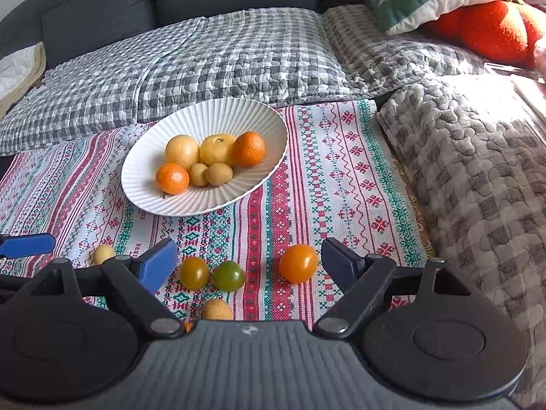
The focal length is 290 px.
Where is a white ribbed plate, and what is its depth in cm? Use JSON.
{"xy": [270, 130], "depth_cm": 34.8}
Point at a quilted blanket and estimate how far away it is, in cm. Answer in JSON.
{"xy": [481, 165], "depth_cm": 20.4}
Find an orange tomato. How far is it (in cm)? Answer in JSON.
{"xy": [298, 263], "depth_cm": 22.6}
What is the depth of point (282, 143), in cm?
31.6
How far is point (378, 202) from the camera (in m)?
0.267
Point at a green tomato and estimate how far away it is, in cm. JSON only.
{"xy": [229, 276], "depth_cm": 23.5}
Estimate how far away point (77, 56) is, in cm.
91.8
